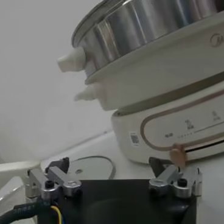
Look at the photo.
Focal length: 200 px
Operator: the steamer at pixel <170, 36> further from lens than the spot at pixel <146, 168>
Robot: no
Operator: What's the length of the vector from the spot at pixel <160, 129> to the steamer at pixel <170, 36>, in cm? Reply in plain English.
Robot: The spot at pixel <160, 129> and the steamer at pixel <170, 36> are 10.9 cm apart.
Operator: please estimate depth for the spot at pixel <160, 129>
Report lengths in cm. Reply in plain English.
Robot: The distance between the lens and the spot at pixel <160, 129> is 25.3 cm.
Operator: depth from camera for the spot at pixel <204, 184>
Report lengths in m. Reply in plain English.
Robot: The distance from the camera to the spot at pixel <204, 184> is 0.206 m.
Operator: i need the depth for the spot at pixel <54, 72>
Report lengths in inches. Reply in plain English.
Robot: In this image, the depth of the spot at pixel <54, 72> is roughly 26.7 in.
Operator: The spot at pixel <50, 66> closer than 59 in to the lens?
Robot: yes
